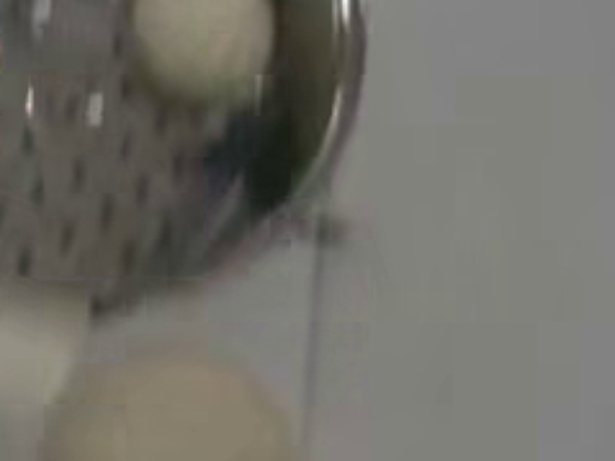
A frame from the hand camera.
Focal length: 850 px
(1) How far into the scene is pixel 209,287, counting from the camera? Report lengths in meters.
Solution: 0.607
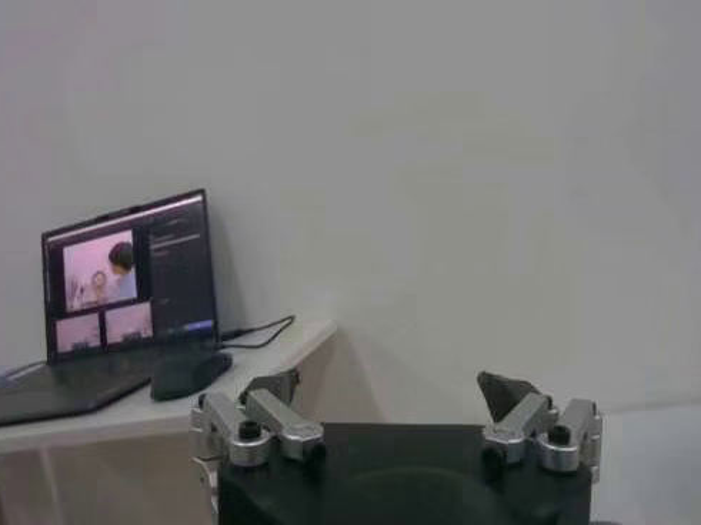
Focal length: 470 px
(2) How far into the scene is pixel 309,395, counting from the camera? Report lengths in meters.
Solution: 0.781
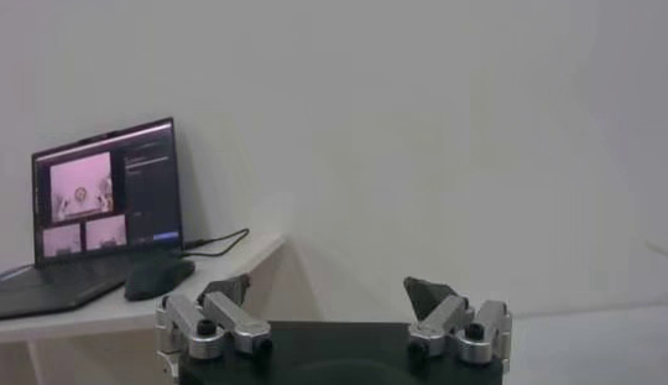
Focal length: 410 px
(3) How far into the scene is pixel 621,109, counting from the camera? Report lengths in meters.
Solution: 0.627
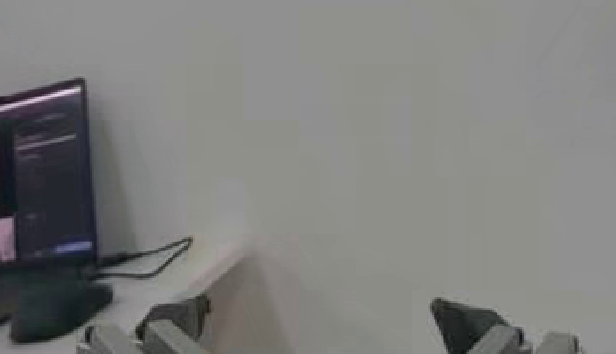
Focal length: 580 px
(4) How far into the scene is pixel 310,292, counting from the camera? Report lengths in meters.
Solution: 0.742
